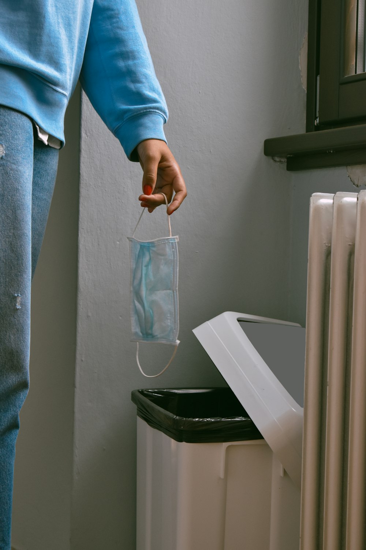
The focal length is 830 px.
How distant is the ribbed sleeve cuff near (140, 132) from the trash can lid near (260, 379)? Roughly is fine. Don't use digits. Forty-five centimetres.
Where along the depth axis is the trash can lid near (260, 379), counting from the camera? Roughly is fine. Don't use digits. One hundred forty centimetres.
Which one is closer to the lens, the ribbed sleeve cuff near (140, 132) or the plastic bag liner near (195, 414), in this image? The ribbed sleeve cuff.
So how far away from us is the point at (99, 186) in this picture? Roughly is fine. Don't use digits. One hundred fifty-six centimetres.
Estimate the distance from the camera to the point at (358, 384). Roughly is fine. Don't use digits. One hundred nineteen centimetres.
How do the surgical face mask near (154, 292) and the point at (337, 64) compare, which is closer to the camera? The surgical face mask near (154, 292).
